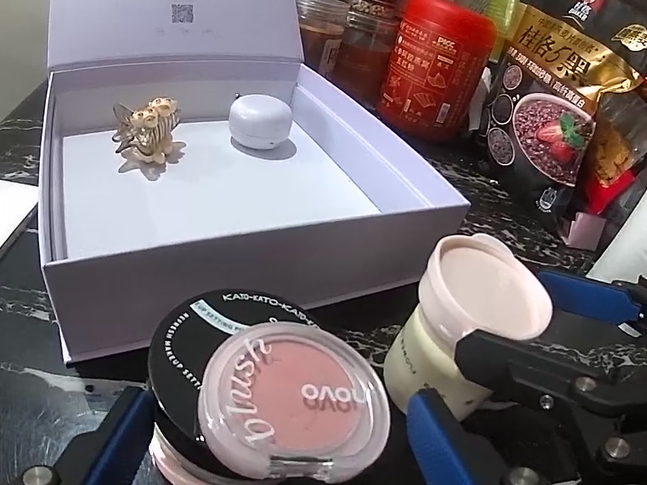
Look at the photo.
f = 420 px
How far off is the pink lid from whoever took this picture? 6.3 inches or so.
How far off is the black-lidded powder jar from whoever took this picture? 5.0 inches or so.
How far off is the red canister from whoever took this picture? 14.2 inches or so.
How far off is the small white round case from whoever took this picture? 11.9 inches or so.
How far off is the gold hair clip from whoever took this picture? 10.5 inches or so.
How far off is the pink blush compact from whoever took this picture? 4.5 inches or so.
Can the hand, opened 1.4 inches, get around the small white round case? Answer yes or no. No.
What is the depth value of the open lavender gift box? Roughly 7.2 inches.
